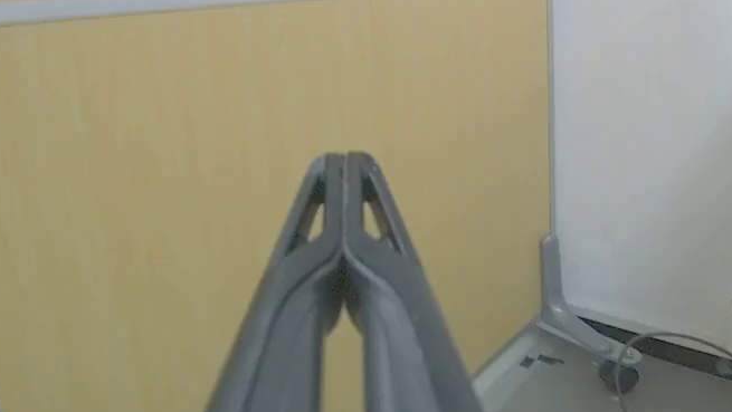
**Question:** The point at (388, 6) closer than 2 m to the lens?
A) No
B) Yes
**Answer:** B

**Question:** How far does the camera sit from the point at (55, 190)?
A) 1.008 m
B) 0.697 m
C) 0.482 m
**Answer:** C

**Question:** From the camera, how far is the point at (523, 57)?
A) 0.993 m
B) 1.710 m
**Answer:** A

